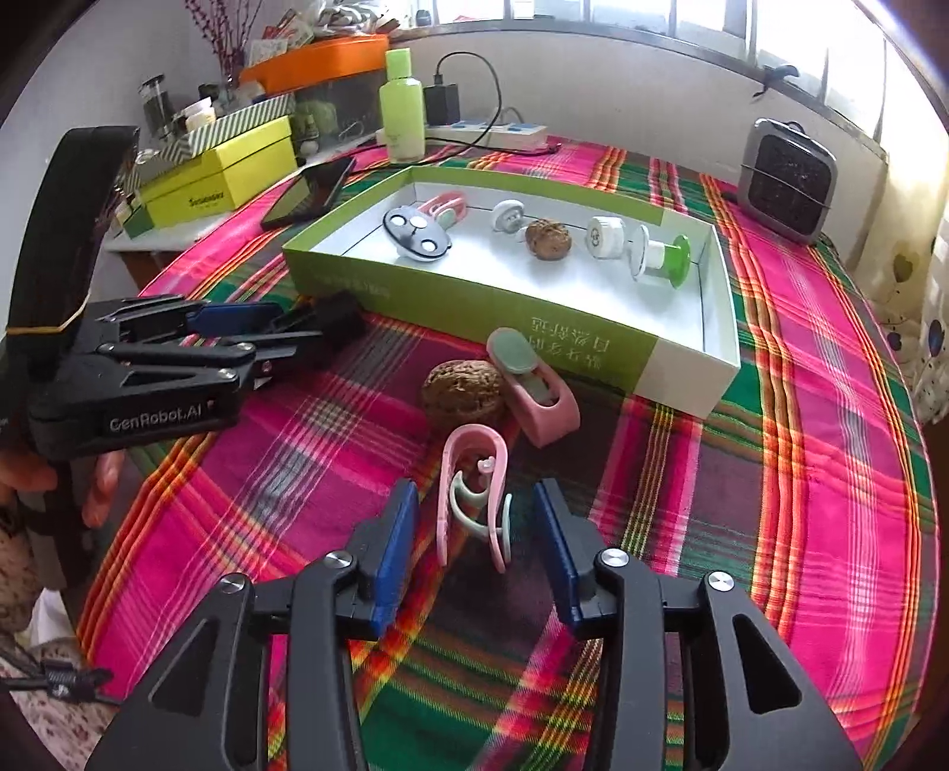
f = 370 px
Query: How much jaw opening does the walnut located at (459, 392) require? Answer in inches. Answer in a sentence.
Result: The width of the walnut located at (459, 392) is 1.2 in.
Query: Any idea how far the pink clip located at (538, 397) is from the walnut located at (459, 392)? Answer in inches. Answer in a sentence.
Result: Going straight from the pink clip located at (538, 397) to the walnut located at (459, 392) covers 1.1 in.
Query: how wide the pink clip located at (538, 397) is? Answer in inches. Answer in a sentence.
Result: To grasp the pink clip located at (538, 397), the gripper must open about 0.8 in.
